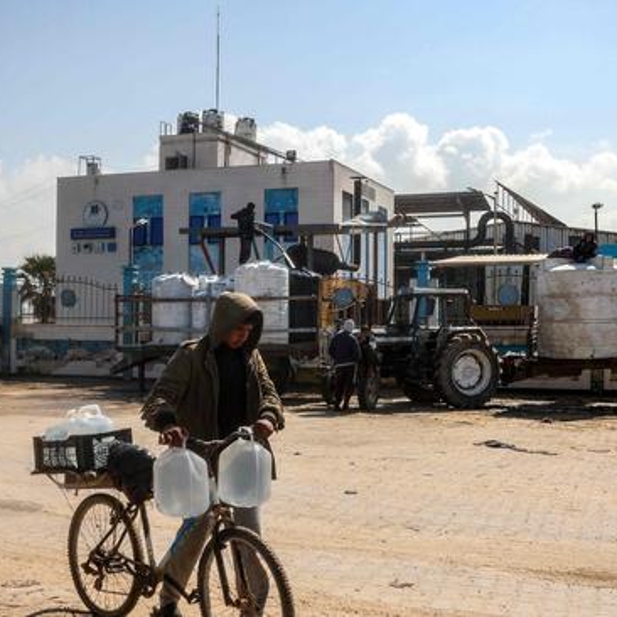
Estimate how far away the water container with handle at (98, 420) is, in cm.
537.1
